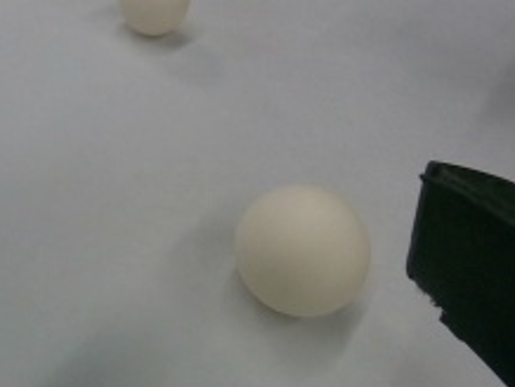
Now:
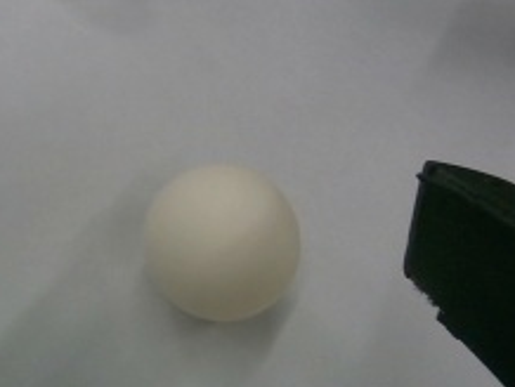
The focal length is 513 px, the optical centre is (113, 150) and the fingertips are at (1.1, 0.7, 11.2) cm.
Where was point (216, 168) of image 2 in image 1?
[297, 187]
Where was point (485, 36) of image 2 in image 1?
out of view
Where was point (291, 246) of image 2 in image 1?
[363, 255]
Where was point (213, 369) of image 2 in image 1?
[295, 360]
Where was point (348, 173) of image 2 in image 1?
[407, 207]
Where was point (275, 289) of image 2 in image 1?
[351, 287]
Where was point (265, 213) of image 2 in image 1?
[342, 223]
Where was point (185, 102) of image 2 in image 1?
[257, 143]
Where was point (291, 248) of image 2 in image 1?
[363, 258]
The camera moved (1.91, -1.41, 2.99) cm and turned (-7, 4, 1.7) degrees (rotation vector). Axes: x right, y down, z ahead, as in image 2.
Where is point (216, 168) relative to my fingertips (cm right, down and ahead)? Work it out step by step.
Match in image 1: (297, 187)
Lens distortion: small
With the camera's turn undone = (297, 187) rotated by (7, -4, -1.7) degrees = (257, 119)
Disparity in y = 119 - 168 = -49 px
Pixels from centre = 119 - 150 = -31 px
Depth = (focal length * move down - pixels from centre * move ahead) / disparity = (513 * (-1.41) - (-31) * 2.99) / (-49) = (-723.33 - (-92.69)) / (-49) = -630.64 / (-49) = 12.9 cm
Right of the camera = (x - centre x) * depth / focal length = (216 - 113) * 12.9 / 513 = 2.6 cm
Down from the camera = (y - centre y) * depth / focal length = (168 - 150) * 12.9 / 513 = 0.5 cm
From the fingertips = (right, down, depth) - fingertips = (2.6, 0.5, 12.9) - (1.1, 0.7, 11.2) = (1.5, -0.2, 1.7) cm
Between the fingers? no
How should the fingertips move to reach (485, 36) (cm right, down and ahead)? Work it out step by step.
Match in image 1: out of view, so can't triangulate
Estimated depth ≈ 26.6 cm
Right of the camera ≈ 19.5 cm
Down from the camera ≈ -6.0 cm
From the fingertips = (right, down, depth) - fingertips = (19.5, -6.0, 26.6) - (1.1, 0.7, 11.2) = (18.4, -6.7, 15.4) cm
Between the fingers? no
